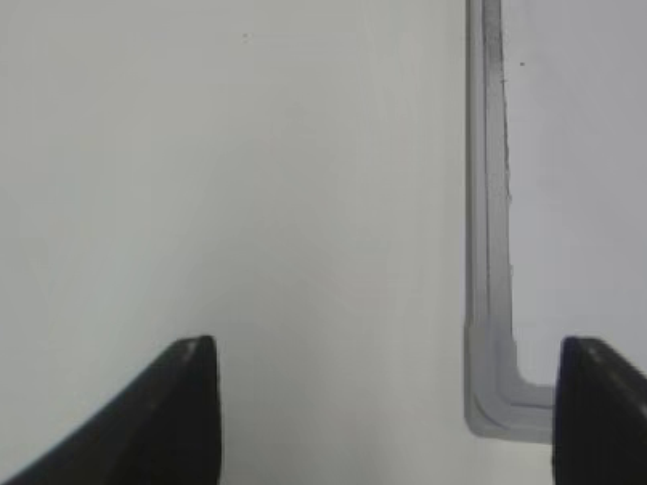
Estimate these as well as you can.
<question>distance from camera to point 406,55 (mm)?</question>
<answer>The camera is 449 mm from point 406,55.</answer>
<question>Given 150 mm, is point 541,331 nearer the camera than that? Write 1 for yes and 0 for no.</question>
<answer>0</answer>
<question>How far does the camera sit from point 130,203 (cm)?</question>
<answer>40.8 cm or so.</answer>
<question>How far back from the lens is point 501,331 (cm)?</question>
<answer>Maybe 35.9 cm.</answer>
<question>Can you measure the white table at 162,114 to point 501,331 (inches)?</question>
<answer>Around 8.5 in.</answer>
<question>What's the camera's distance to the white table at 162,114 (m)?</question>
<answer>0.436 m from the camera.</answer>
